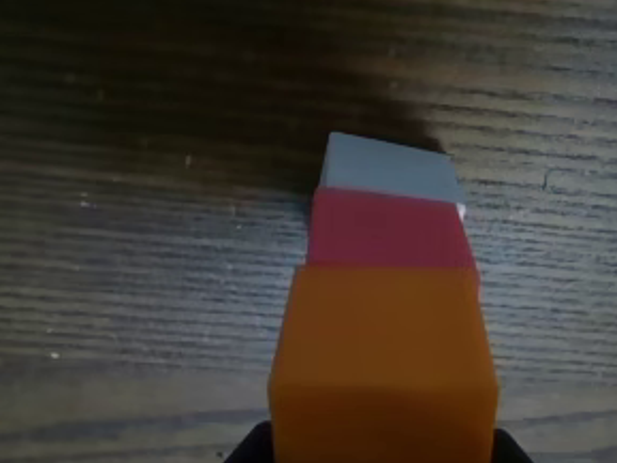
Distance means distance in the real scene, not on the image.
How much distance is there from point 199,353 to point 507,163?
0.277 feet

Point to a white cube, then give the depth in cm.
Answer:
(391, 167), 13.6 cm

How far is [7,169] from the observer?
15.0 cm

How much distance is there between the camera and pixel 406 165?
13.7 cm

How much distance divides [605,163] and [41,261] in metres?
0.126

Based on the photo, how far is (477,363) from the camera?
0.081 meters

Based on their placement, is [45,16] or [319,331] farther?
[45,16]

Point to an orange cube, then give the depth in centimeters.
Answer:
(385,370), 8.1 centimeters

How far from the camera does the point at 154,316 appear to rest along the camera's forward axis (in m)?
0.165

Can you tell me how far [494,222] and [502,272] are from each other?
0.013 m

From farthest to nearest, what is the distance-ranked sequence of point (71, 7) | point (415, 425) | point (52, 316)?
point (52, 316) > point (71, 7) > point (415, 425)

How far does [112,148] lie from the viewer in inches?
5.80

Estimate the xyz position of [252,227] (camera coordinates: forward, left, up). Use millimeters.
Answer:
(154, 12, 1)

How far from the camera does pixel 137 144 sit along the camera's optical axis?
14.7 cm

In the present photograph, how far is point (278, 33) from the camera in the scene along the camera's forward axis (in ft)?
0.446

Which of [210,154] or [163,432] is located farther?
[163,432]

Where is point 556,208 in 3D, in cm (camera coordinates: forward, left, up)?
(15.0, -5.5, 0.5)

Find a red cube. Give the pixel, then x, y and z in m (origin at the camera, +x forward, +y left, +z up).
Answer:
(391, 229), at (0.115, -0.014, 0.000)

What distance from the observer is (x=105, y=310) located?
165 millimetres

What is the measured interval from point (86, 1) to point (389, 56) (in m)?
0.059
